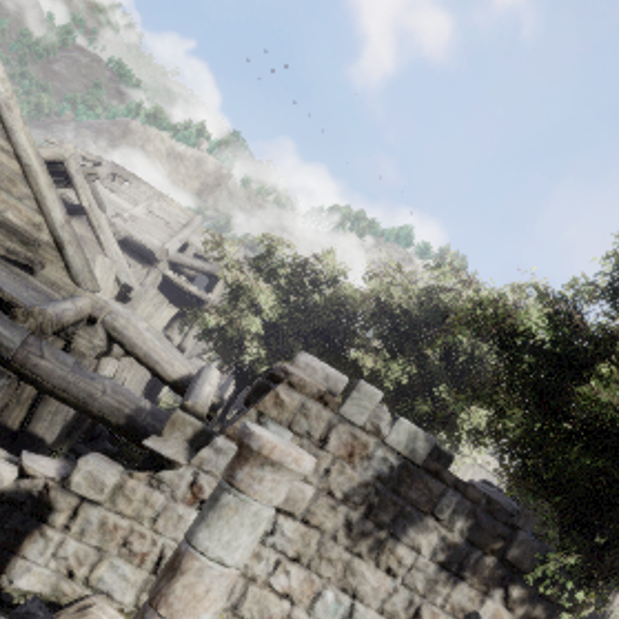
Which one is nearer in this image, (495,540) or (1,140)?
(495,540)

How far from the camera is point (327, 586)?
7.65 meters

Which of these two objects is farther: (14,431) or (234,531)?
(14,431)

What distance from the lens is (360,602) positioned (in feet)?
25.3

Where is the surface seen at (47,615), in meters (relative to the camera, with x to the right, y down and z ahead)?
(-2.30, 2.71, 5.93)

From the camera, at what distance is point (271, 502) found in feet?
16.4

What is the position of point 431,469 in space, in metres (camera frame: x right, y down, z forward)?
(1.41, 1.88, 8.00)

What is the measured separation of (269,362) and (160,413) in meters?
14.2

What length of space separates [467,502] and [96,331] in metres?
6.67

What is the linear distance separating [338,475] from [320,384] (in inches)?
41.4

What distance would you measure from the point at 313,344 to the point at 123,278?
20.7 ft

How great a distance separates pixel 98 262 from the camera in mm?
16973

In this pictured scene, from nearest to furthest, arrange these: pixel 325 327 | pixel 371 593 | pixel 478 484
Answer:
pixel 371 593 < pixel 478 484 < pixel 325 327

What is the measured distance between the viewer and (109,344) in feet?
39.6

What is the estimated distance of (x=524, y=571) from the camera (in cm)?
801

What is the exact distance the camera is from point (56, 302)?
33.3ft

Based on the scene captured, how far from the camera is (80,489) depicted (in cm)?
710

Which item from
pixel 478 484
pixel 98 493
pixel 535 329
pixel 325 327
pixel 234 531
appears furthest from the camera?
pixel 325 327

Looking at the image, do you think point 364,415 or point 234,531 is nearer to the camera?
point 234,531

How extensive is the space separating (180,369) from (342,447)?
15.7 ft

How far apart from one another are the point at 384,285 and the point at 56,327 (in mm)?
13874

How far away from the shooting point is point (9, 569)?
22.9ft

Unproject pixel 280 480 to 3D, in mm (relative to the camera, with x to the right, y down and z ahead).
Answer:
(-208, 1262, 5026)
